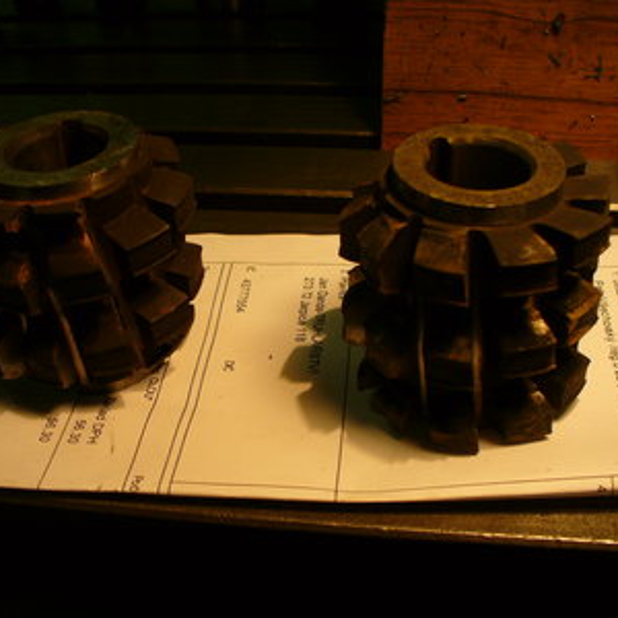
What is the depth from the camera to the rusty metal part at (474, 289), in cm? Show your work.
Edge pixels: (474, 125), (474, 454)
Real size parallel to the image plane ≈ 8.4 cm
Apparent size = 454 - 125 = 329 px
Focal length ≈ 880 px
Depth = focal length × real size / apparent size = 880 × 8.4 / 329 = 22.5 cm
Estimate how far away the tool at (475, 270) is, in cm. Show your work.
Edge pixels: (475, 125), (475, 454)
Real size parallel to the image plane ≈ 8.4 cm
Apparent size = 454 - 125 = 329 px
Depth = focal length × real size / apparent size = 880 × 8.4 / 329 = 22.5 cm
